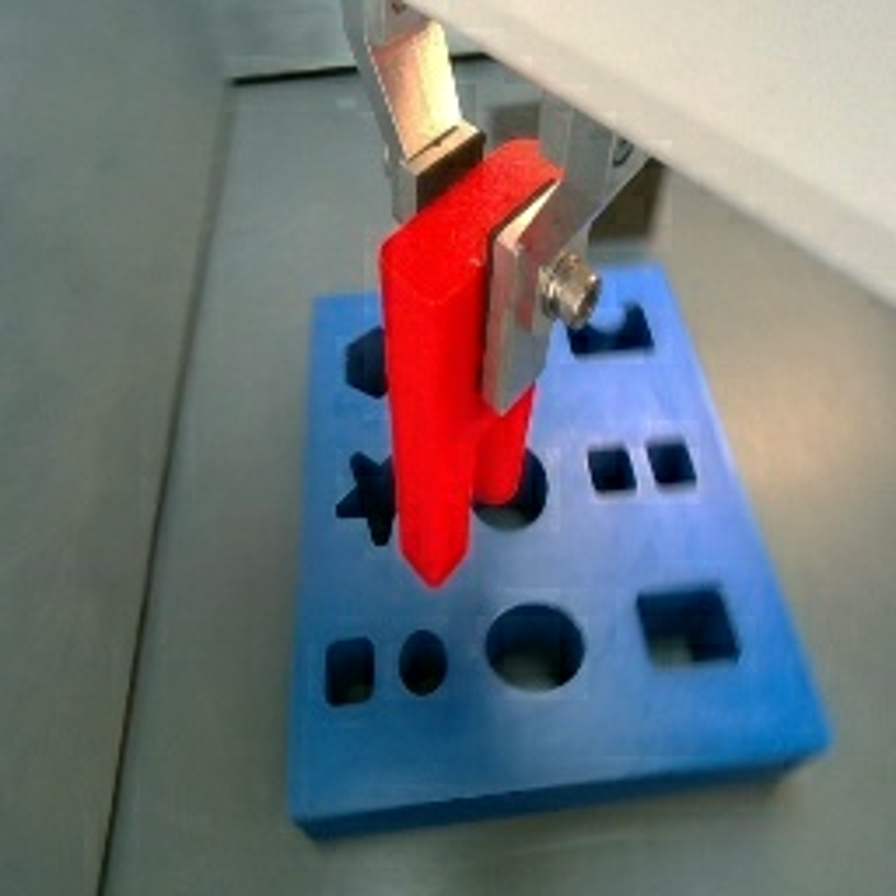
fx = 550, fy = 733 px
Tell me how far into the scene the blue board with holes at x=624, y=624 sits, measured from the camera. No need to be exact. Its depth is about 10 inches.
